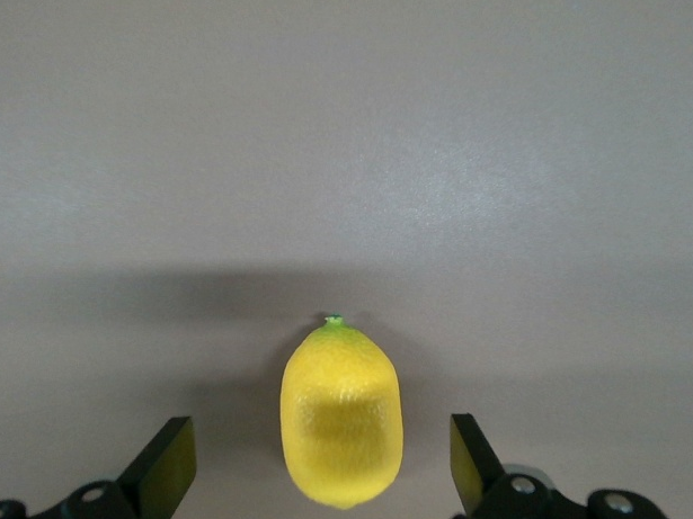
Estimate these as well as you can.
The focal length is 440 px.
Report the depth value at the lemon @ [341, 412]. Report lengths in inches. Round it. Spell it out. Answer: seven inches
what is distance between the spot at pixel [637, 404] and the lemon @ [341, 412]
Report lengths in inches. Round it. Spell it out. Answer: seven inches
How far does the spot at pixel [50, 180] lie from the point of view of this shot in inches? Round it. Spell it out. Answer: ten inches
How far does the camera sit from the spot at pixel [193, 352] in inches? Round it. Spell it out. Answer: ten inches
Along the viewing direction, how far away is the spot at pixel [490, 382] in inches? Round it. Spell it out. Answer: ten inches
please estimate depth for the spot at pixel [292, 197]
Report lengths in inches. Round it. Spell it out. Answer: nine inches
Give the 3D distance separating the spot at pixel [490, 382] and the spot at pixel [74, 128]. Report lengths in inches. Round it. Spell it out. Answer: eleven inches
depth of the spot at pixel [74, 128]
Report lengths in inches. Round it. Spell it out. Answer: nine inches
